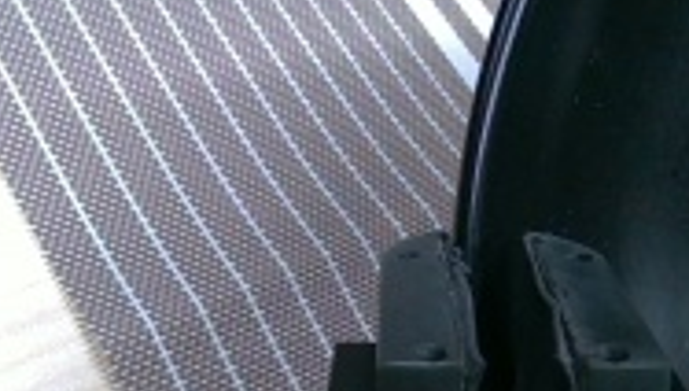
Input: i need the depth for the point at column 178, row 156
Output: Somewhere near 0.224 metres.
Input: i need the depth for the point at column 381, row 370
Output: Somewhere near 0.080 metres.
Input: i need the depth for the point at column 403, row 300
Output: Somewhere near 0.092 metres.
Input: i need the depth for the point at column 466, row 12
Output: Somewhere near 0.306 metres.
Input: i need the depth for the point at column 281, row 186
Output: Somewhere near 0.230 metres.
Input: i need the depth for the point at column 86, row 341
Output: Somewhere near 0.187 metres.
